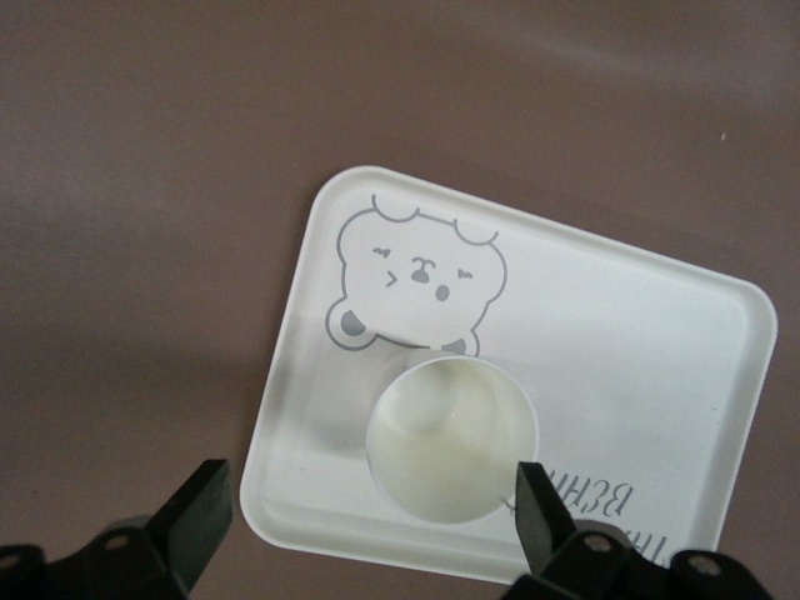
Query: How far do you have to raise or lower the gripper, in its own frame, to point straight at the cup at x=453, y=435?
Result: down: 2.6 centimeters
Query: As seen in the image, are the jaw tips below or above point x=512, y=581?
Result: above
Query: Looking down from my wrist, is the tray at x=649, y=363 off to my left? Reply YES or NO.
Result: NO
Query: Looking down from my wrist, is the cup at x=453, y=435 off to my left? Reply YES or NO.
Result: NO
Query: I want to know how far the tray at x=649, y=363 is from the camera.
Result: around 31.3 centimeters
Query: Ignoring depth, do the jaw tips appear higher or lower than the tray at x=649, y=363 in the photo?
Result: lower
